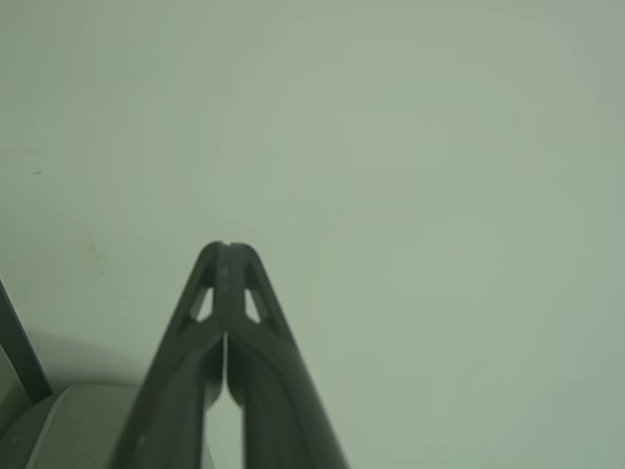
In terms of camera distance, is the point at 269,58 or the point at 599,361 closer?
the point at 269,58

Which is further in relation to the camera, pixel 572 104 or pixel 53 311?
pixel 53 311

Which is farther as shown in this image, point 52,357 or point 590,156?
point 52,357

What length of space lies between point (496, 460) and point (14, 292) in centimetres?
88.9

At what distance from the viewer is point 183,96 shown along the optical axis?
55.0 centimetres

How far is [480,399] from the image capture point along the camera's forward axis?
84.9 cm

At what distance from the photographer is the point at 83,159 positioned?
1.906ft

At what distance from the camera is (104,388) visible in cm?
78.9

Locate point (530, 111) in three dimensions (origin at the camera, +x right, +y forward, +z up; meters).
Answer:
(0.238, 0.583, 0.135)

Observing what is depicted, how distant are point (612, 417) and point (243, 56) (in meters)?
0.812

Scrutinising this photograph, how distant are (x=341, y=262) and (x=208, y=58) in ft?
1.062

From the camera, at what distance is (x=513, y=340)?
776 millimetres

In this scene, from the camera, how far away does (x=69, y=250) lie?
65.5 centimetres

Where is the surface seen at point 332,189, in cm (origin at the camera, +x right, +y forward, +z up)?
(2.6, 63.1, 5.7)

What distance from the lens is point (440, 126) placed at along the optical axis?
592mm

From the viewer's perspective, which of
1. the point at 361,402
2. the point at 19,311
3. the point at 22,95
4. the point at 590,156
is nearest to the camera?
the point at 22,95

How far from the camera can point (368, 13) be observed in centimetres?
52.0

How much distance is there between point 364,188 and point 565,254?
0.279 m

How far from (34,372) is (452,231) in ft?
2.353

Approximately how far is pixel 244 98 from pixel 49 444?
58.4 cm

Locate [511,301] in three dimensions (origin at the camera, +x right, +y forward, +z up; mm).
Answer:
(275, 734, -94)

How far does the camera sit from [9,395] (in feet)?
2.508

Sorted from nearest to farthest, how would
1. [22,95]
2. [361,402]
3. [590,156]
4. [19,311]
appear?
[22,95] < [590,156] < [19,311] < [361,402]
